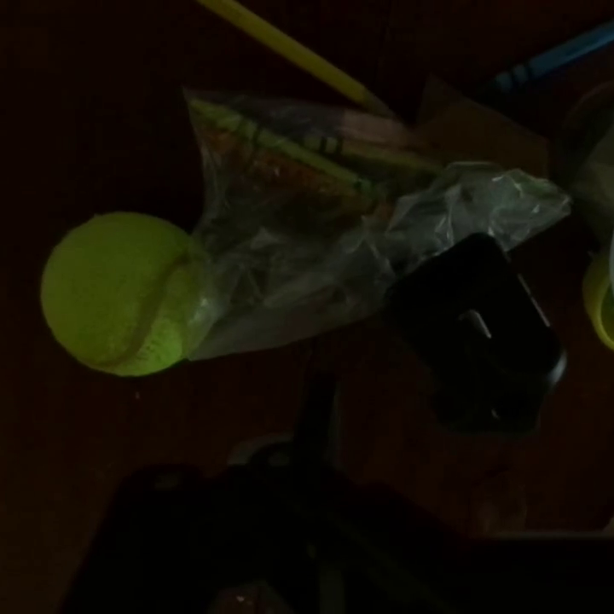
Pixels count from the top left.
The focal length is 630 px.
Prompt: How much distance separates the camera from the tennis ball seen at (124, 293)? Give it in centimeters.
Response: 22.2 cm

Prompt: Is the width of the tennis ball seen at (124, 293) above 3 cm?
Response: yes

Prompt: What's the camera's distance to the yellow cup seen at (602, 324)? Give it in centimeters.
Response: 28.3 cm

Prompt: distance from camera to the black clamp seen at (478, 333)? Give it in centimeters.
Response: 20.4 cm

